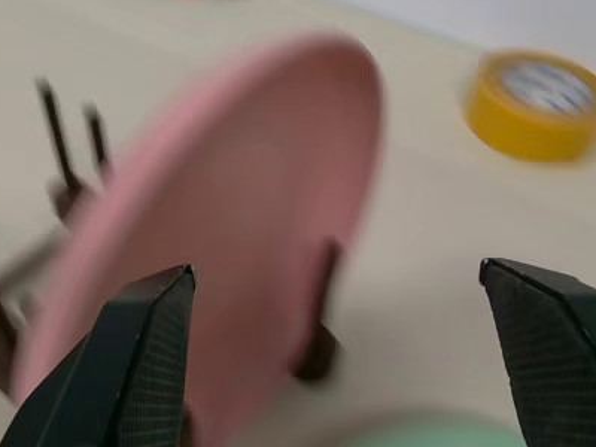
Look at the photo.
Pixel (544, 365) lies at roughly 84 millimetres from the camera.
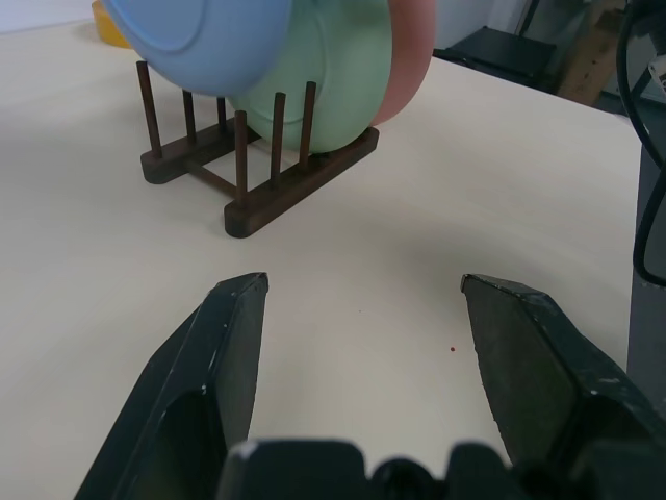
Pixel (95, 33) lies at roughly 573 millimetres from the camera.
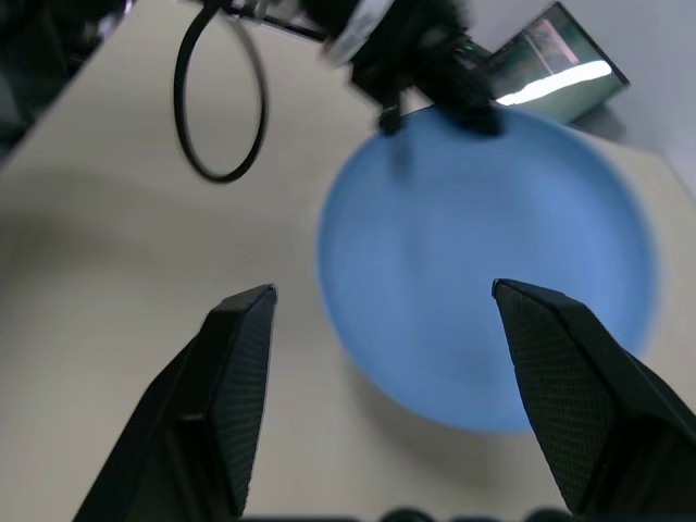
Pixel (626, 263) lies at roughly 242 millimetres from the camera.
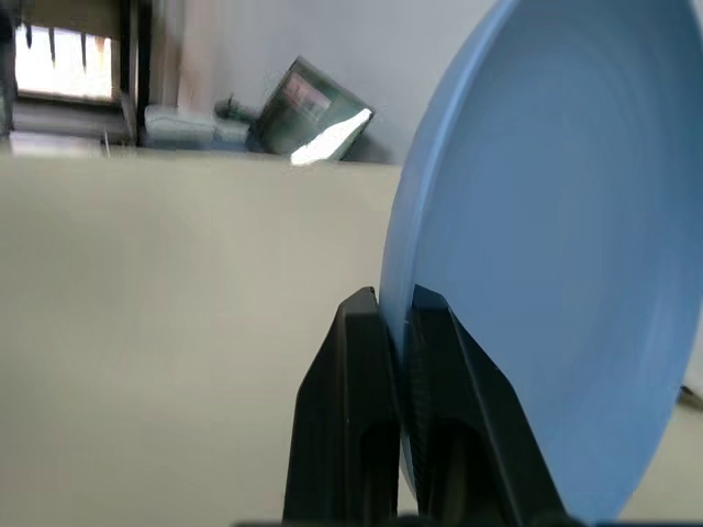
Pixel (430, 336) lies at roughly 73 millimetres from the camera.
